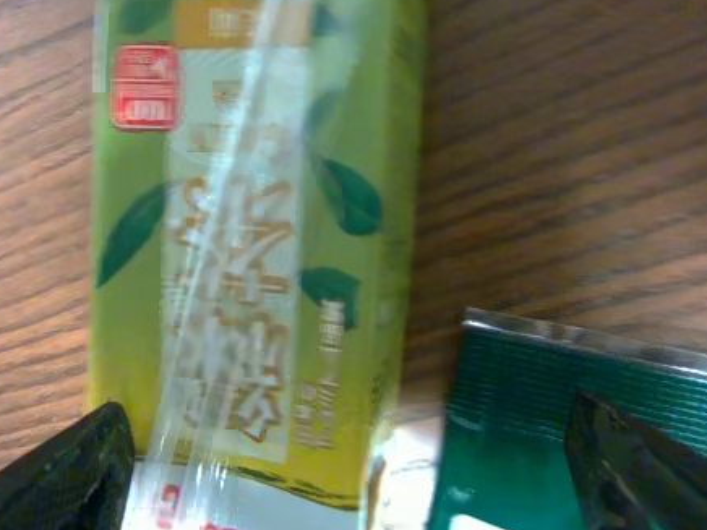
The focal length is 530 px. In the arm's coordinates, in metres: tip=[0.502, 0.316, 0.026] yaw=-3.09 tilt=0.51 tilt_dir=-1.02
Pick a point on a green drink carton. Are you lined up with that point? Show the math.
Green drink carton: at (253, 224)
Going straight down, the gripper lands at: (336, 445)
Gap right in the picture ≈ -0.012 m
Gap up in the picture ≈ 0.040 m
Picture right, in the arm's axes = (cos(yaw), sin(yaw)) = (cos(-3.09), sin(-3.09)) = (-0.999, -0.052)
Picture up, in the arm's axes = (-sin(yaw), cos(yaw)) = (0.052, -0.999)
Move = gap right × picture right + gap up × picture up = -0.012 × (-0.999, -0.052) + 0.040 × (0.052, -0.999) = (0.014, -0.039) m
New position = tip + move = (0.502, 0.316) + (0.014, -0.039) = (0.516, 0.277) m
Distance to move = √(0.014² + (-0.039)²) = 0.041 m
Lined up (within 0.02 m)? 0.041 ≥ 0.02, so no
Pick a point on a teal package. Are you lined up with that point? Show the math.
Teal package: at (518, 427)
Going straight down, the gripper lands at: (336, 445)
Gap right in the picture ≈ 0.033 m
Gap up in the picture ≈ -0.003 m
Picture right, in the arm's axes = (cos(yaw), sin(yaw)) = (cos(-3.09), sin(-3.09)) = (-0.999, -0.052)
Picture up, in the arm's axes = (-sin(yaw), cos(yaw)) = (0.052, -0.999)
Move = gap right × picture right + gap up × picture up = 0.033 × (-0.999, -0.052) + (-0.003) × (0.052, -0.999) = (-0.033, 0.001) m
New position = tip + move = (0.502, 0.316) + (-0.033, 0.001) = (0.469, 0.317) m
Distance to move = √((-0.033)² + 0.001²) = 0.033 m
Lined up (within 0.02 m)? 0.033 ≥ 0.02, so no
